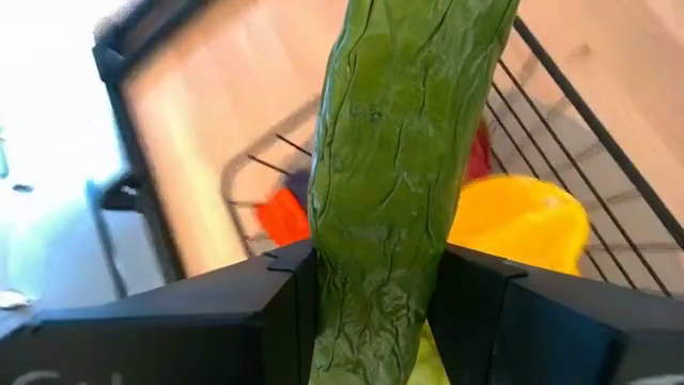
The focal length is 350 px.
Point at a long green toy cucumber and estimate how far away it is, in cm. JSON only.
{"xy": [401, 182], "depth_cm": 7.7}
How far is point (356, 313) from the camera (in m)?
0.09
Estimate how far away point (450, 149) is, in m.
0.08
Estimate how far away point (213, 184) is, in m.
0.43
